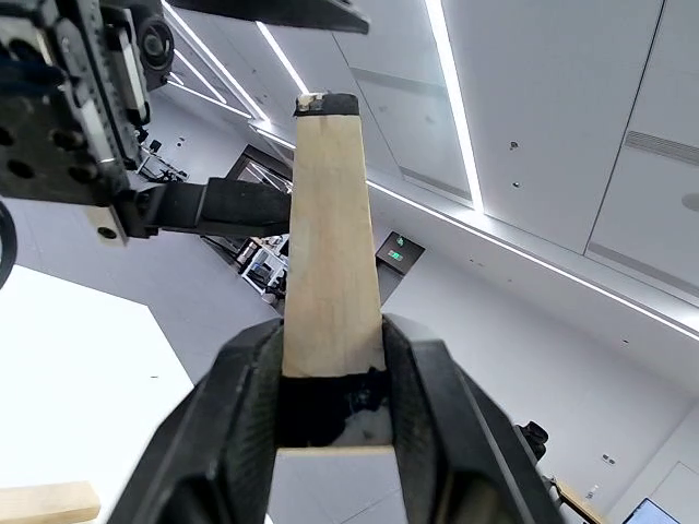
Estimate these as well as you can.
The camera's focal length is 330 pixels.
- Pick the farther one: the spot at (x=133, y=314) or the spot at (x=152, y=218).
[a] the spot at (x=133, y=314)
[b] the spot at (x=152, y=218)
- [a]
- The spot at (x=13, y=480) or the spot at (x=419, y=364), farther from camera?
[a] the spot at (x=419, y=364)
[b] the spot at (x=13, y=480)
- [b]
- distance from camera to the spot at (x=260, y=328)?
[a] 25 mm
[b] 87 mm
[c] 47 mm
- [b]
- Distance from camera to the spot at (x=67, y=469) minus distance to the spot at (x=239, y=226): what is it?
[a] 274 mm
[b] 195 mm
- [b]
